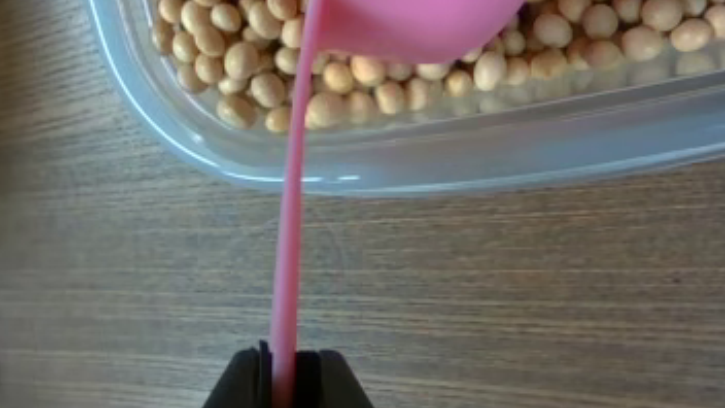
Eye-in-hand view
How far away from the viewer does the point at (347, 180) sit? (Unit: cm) 12.1 centimetres
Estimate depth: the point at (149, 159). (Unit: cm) 21.9 centimetres
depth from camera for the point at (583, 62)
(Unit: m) 0.127 metres
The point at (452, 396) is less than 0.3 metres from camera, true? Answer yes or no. yes
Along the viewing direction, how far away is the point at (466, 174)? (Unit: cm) 11.5 centimetres
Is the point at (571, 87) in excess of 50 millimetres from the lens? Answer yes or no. yes
